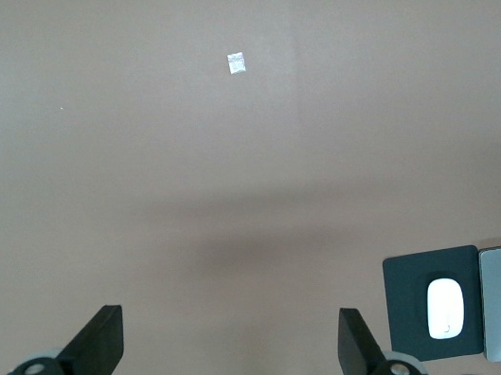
Q1. If the robot grabbed at the view's centre and missed the white mouse, on which side of the white mouse did that attempt land, left or right?
A1. Left.

Q2. Swinging the camera right or left: which one points it more at the white mouse?
A2. Right.

